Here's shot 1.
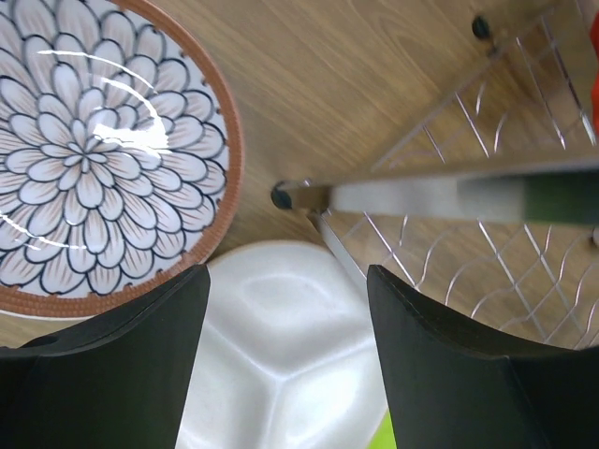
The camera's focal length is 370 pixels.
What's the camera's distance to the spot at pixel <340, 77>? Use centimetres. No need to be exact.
about 31 cm
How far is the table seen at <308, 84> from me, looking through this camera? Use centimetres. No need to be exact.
about 30 cm
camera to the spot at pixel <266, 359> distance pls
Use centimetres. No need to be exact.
about 28 cm
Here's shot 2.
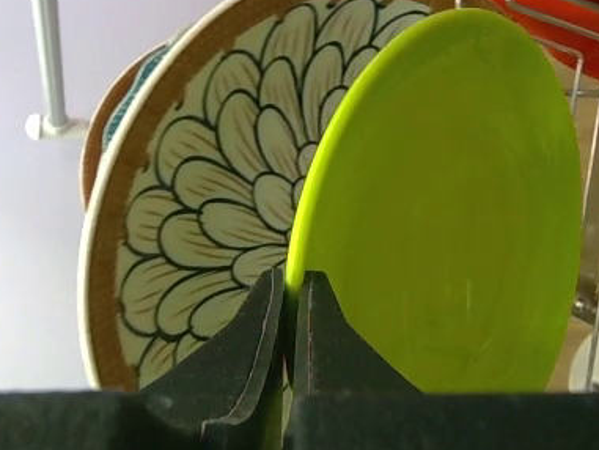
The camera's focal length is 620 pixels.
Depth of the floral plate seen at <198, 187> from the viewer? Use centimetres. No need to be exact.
about 20 cm
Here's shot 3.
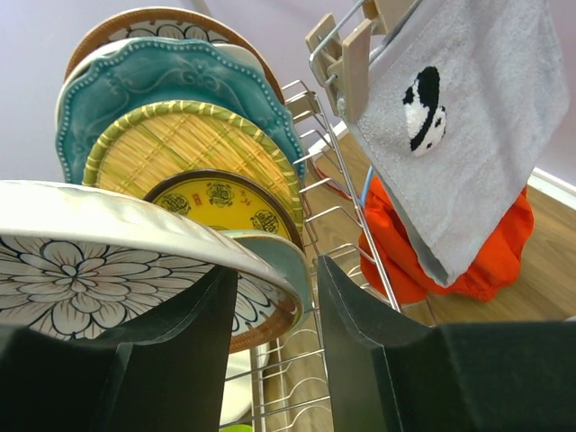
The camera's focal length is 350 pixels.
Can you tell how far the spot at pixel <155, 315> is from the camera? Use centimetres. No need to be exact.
about 9 cm
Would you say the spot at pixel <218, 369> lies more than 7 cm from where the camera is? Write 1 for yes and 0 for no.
1
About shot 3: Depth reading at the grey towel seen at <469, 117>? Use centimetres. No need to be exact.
about 29 cm
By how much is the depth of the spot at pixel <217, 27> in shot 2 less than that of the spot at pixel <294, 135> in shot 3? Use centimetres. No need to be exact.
10 cm
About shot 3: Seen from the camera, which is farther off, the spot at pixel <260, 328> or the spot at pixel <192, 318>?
the spot at pixel <260, 328>
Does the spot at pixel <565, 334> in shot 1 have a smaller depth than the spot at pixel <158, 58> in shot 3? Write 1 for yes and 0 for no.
0
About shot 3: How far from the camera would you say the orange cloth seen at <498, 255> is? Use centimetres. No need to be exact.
about 41 cm
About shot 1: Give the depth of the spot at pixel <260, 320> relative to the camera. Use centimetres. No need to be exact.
about 29 cm
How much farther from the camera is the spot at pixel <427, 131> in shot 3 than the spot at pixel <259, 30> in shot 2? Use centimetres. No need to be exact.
7 cm
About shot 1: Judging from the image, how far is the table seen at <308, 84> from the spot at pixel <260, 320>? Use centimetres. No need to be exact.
about 20 cm
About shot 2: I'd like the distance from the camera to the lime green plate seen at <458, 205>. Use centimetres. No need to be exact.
about 20 cm
